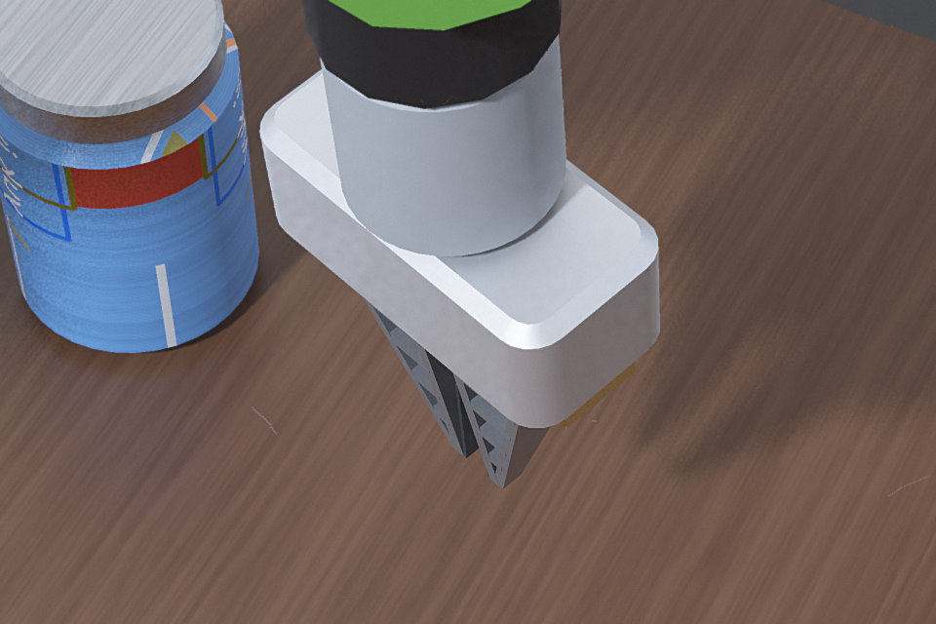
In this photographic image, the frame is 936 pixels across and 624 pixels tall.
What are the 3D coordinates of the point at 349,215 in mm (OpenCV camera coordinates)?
(-26, -21, 633)

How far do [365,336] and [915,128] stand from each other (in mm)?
190

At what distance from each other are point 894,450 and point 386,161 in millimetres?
280

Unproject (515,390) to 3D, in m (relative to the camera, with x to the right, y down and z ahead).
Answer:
(0.010, 0.017, 0.623)

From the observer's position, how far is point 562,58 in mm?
921

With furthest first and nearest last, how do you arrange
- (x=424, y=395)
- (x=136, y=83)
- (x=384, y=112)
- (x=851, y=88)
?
(x=851, y=88) → (x=136, y=83) → (x=424, y=395) → (x=384, y=112)

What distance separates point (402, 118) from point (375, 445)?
26.2cm

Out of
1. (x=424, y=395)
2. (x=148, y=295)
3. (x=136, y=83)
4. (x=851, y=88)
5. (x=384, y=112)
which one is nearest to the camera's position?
(x=384, y=112)

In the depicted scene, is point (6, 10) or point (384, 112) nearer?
point (384, 112)

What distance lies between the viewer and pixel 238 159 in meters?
0.81

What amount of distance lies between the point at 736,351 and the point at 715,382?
13mm

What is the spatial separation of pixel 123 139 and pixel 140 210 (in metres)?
0.03

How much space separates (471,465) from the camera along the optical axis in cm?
82.5

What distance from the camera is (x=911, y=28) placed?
1829 millimetres

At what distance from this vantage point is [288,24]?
931 millimetres

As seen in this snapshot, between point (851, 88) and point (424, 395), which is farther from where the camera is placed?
point (851, 88)

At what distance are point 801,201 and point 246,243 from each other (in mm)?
174

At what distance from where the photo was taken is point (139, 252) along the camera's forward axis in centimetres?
80.7

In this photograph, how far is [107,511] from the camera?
0.82 meters

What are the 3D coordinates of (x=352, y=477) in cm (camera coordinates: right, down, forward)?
(-3.3, 4.7, 82.3)

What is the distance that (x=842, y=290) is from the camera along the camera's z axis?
86.3 centimetres

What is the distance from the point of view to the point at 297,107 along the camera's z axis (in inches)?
25.49
